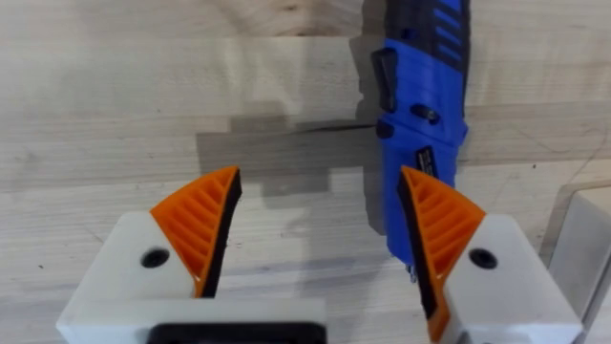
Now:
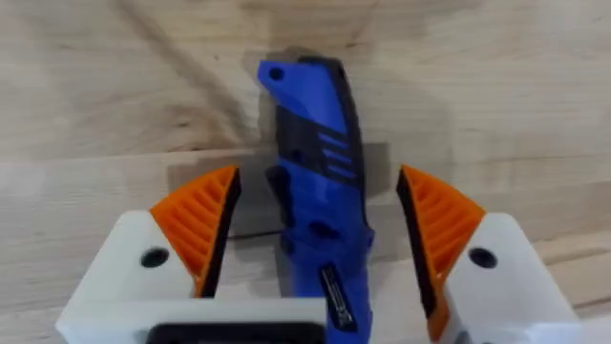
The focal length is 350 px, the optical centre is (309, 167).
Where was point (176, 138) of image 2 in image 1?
[283, 21]
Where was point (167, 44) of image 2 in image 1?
out of view
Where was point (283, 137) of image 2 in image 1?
[396, 16]
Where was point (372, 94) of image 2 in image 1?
out of view
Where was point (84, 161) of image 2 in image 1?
[199, 41]
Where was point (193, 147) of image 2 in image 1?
[299, 32]
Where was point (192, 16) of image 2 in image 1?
out of view
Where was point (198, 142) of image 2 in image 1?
[304, 27]
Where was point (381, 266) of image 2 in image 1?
[464, 167]
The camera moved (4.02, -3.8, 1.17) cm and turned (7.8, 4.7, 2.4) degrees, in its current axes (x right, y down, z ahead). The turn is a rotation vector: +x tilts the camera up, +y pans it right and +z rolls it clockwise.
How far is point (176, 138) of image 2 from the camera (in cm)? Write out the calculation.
In image 1: (283, 21)
Lens distortion: small
Corrected for the turn = (283, 21) rotated by (-7.8, -4.7, -2.4) degrees = (251, 75)
Disparity in x = 251 - 176 = 75 px
Pixels from centre = 251 - 309 = -58 px
Depth = (focal length * move right - pixels from centre * move ahead) / disparity = (350 * 4.02 - (-58) * 1.17) / 75 = (1407 - (-67.86)) / 75 = 1474.86 / 75 = 19.7 cm
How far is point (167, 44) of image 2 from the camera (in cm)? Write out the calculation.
In image 1: out of view, so can't triangulate
Depth ~ 18.3 cm
